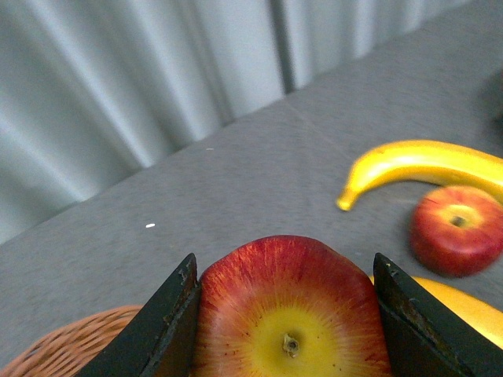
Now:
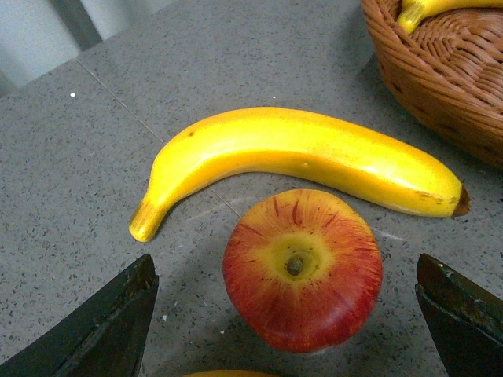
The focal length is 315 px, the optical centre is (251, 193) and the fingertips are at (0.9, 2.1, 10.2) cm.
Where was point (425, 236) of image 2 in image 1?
out of view
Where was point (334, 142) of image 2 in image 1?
[479, 165]
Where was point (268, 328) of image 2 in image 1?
[444, 245]
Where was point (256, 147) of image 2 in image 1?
[425, 163]
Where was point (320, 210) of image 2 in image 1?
[475, 195]
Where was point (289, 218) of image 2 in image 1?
[456, 198]
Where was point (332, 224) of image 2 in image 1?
[482, 202]
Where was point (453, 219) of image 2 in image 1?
out of view
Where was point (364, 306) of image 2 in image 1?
[502, 244]
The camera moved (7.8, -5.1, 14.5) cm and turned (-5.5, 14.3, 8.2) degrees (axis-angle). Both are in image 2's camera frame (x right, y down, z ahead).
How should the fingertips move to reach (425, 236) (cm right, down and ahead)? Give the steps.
In image 1: out of view, so can't triangulate
Depth ~ 18.1 cm
Right of the camera = (x - centre x) * depth / focal length = (425 - 251) * 18.1 / 315 = 10.0 cm
Down from the camera = (y - centre y) * depth / focal length = (236 - 193) * 18.1 / 315 = 2.5 cm
Offset = (right, down, depth) - fingertips = (10.0, 2.5, 18.1) - (0.9, 2.1, 10.2) = (9.1, 0.4, 7.9) cm
Is that point where the fingertips would close? no
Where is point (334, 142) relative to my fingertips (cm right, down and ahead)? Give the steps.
In image 1: (479, 165)
Lens distortion: small, but the shift is too small to rely on once the turn is undone
Depth ~ 17.6 cm
Right of the camera = (x - centre x) * depth / focal length = (334 - 251) * 17.6 / 315 = 4.6 cm
Down from the camera = (y - centre y) * depth / focal length = (142 - 193) * 17.6 / 315 = -2.8 cm
Offset = (right, down, depth) - fingertips = (4.6, -2.8, 17.6) - (0.9, 2.1, 10.2) = (3.7, -4.9, 7.4) cm
Is that point where the fingertips would close? no
